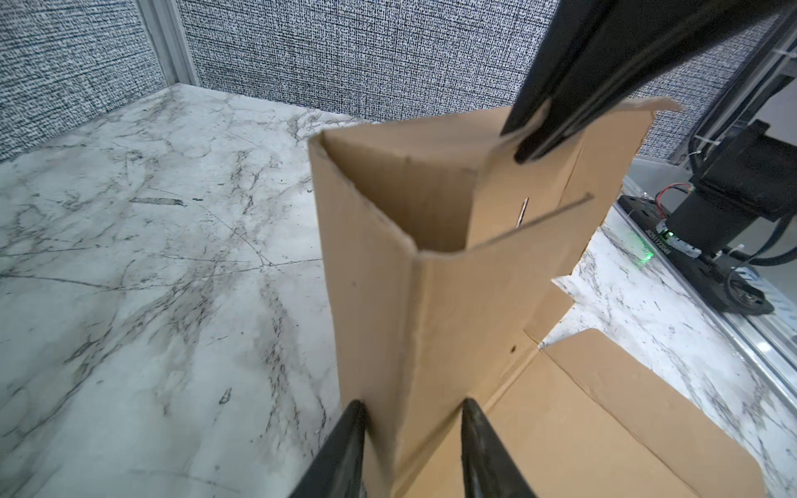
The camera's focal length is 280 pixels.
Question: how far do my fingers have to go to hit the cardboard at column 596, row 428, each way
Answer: 124 mm to the right, 91 mm down, 53 mm forward

